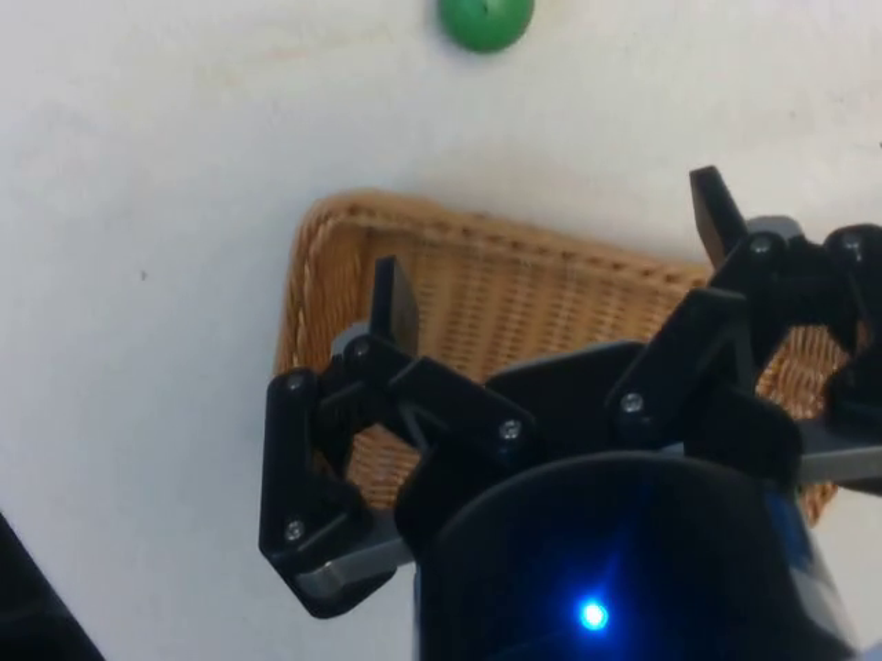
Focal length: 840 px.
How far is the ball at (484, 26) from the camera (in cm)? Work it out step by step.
Actual size ≈ 3.7 cm
Opposite edges: (441, 26), (527, 26)
Size in pixels = 527 − 441 = 86 px
Distance from the camera = focal length × actual size / size in pixels = 840 × 3.7 / 86 = 36.1 cm
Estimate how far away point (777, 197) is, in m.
0.427
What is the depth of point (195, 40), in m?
0.402
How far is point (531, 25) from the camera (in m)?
0.391
